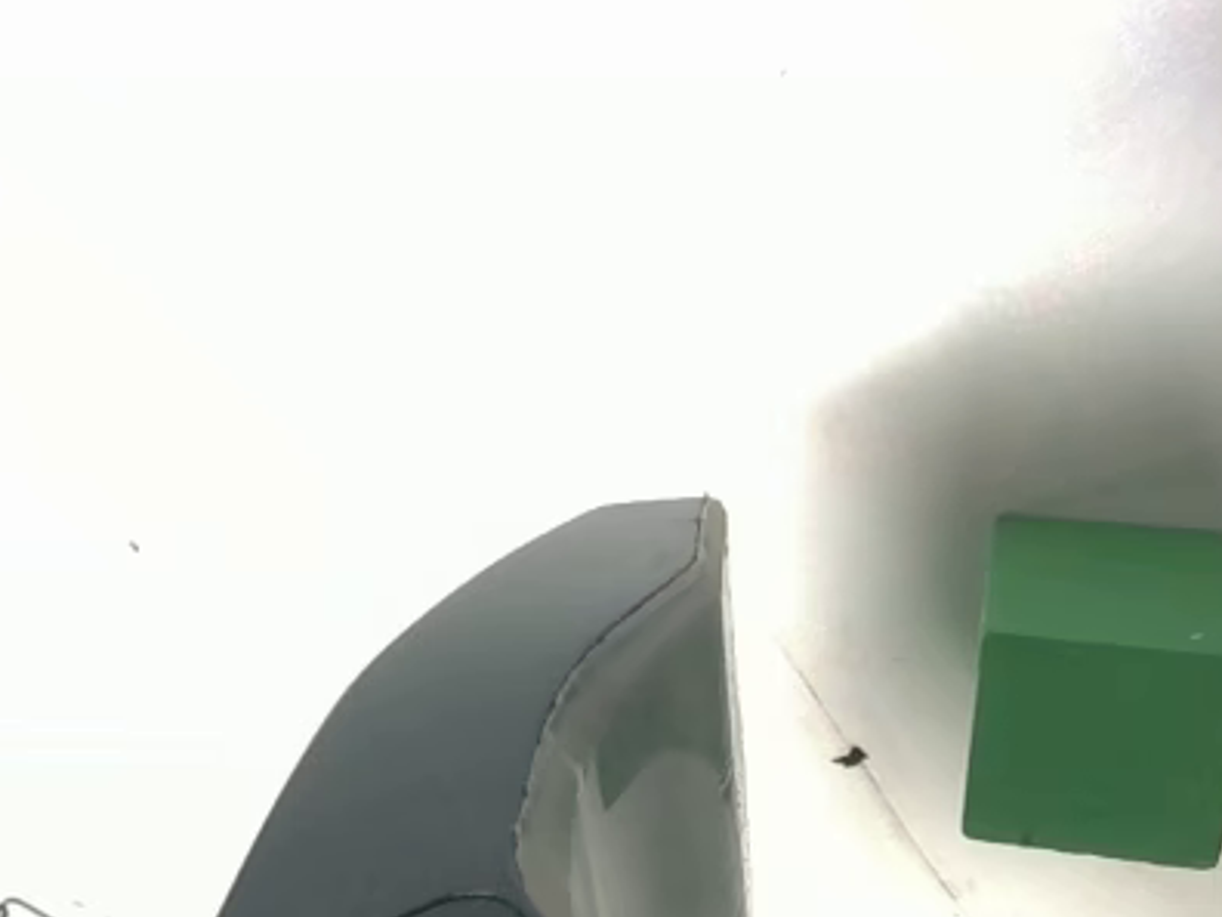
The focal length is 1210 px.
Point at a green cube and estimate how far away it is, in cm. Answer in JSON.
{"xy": [1121, 634], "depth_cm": 17.4}
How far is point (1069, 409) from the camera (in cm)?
19.6
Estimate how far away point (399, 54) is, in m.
0.192
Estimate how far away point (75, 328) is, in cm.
23.4
